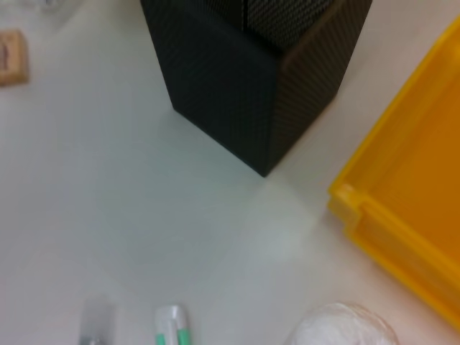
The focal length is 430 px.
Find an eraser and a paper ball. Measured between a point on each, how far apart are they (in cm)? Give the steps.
Eraser: pixel (12, 57), depth ≈ 26.2 cm
Paper ball: pixel (345, 327), depth ≈ 21.3 cm
Offset across the image ≈ 23.5 cm
Depth offset = 26.2 - 21.3 = 4.9 cm
Total distance = √(offset across the image² + depth offset²) = √(23.5² + 4.9²) = 24.0 cm
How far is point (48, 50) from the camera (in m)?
0.28
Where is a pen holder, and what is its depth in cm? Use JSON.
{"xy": [252, 78], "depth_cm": 16.1}
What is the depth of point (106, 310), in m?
0.22
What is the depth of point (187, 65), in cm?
19.5
